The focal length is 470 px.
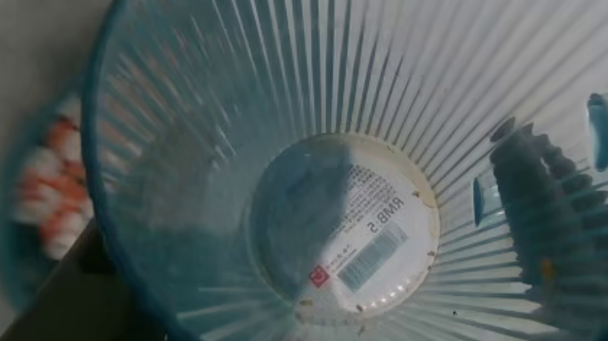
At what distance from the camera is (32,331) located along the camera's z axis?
0.230ft

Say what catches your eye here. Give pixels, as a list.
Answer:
- cup [387,165]

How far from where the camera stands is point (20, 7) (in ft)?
0.728

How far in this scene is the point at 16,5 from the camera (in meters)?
0.221

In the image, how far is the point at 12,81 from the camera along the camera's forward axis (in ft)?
0.736
